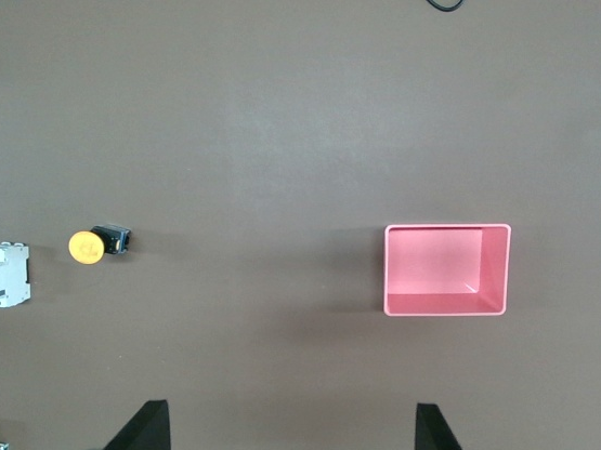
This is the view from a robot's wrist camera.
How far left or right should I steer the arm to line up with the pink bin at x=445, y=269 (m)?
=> 0.175 metres right
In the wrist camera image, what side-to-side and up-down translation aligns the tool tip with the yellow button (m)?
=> 0.260 metres left, 0.038 metres up
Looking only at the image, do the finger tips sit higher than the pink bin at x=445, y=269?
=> no
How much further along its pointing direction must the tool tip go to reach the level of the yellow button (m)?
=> about 0.327 metres
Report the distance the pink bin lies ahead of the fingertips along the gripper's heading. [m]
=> about 0.392 metres
